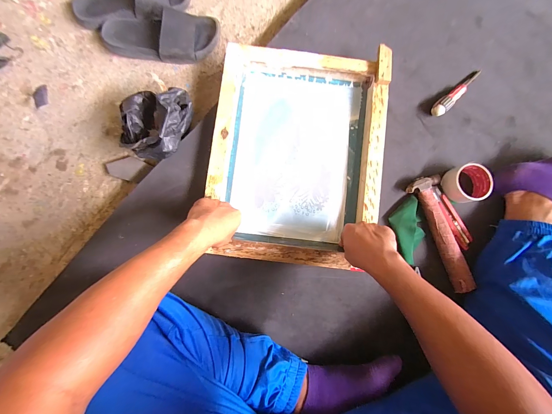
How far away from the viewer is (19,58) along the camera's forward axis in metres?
0.587

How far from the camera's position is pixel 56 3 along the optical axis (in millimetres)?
605

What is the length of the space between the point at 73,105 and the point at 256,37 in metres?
0.486

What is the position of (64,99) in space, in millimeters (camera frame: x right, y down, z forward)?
(-518, -263, 591)

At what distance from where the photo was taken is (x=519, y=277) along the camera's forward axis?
451 millimetres

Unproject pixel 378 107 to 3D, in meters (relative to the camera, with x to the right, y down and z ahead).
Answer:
(0.227, -0.222, 0.538)

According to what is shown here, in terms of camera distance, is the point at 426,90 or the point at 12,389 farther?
the point at 426,90

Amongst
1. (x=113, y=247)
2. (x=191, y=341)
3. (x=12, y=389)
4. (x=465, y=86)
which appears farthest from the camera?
(x=465, y=86)

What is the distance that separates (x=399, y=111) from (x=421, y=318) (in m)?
0.464

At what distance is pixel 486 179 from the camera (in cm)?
52.5

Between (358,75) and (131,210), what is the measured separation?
1.926 feet

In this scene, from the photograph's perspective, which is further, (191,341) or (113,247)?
(113,247)

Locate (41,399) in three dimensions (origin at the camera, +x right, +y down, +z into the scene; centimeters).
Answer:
(-19.6, 16.2, 20.3)

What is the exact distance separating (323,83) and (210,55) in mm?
297

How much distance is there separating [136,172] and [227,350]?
1.434ft

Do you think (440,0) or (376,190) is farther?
(440,0)

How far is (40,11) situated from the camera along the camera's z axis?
599 mm

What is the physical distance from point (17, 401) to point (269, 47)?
693 mm

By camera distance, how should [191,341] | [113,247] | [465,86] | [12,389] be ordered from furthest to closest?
[465,86], [113,247], [191,341], [12,389]

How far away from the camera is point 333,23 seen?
581mm

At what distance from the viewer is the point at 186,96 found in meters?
0.521

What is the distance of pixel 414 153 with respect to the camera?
560mm

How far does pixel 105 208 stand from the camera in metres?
0.572
